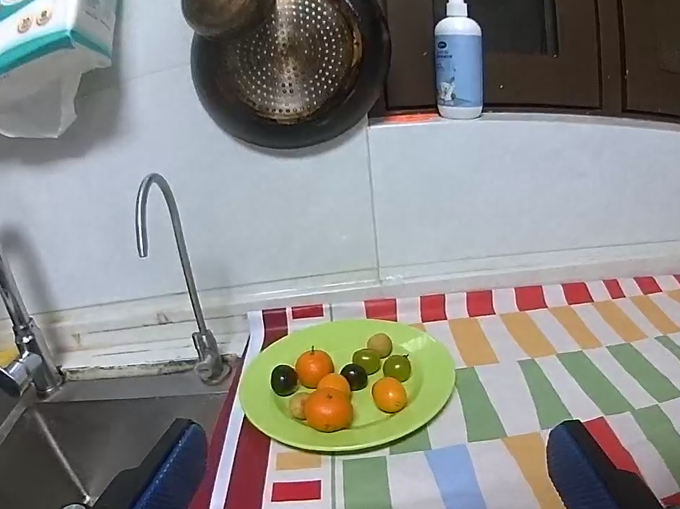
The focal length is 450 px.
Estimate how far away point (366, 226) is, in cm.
56.1
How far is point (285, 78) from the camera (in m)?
0.43
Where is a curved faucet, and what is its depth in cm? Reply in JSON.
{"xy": [38, 369], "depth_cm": 47.1}
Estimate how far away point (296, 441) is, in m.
0.36
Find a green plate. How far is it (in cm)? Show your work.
Position in the image: (432, 366)
Edge pixels: (238, 395), (454, 377)
Apparent span = sqrt((454 - 238)^2 + (395 - 377)^2) = 217 px
Actual span ≈ 21.8 cm
Distance from the camera = focal length * actual span / apparent span = 450 * 21.8 / 217 = 45.2 cm
